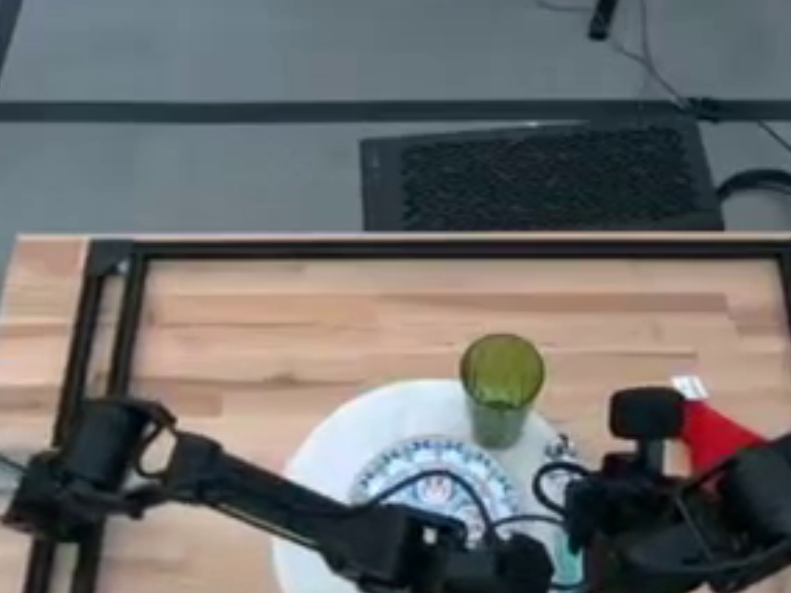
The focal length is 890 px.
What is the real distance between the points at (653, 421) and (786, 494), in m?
0.162
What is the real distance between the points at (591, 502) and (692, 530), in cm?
9.4
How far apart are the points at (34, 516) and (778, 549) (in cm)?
70.5
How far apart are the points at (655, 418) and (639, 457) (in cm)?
4.1
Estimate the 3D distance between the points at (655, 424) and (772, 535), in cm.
16.9
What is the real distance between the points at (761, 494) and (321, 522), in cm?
34.6
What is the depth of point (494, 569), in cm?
72.6
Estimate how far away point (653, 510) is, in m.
0.686
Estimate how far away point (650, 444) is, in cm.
72.6
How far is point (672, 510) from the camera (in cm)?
66.8
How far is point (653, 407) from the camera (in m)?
0.715
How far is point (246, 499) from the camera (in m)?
0.698
